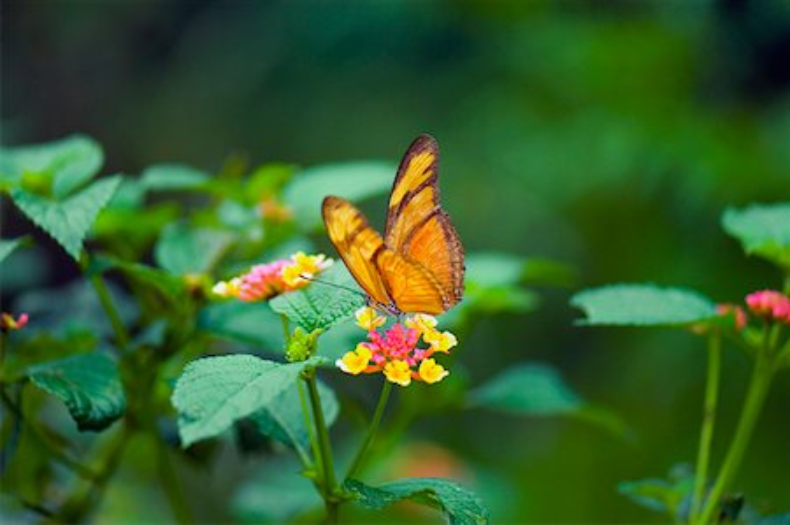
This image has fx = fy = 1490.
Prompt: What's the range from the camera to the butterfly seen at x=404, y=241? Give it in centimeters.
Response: 39.5 centimeters

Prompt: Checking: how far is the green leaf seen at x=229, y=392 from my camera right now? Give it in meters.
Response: 0.335 meters

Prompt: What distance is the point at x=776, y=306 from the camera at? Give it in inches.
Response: 15.9 inches

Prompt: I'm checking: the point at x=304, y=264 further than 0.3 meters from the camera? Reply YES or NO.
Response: YES

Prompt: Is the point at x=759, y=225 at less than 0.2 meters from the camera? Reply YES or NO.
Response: NO

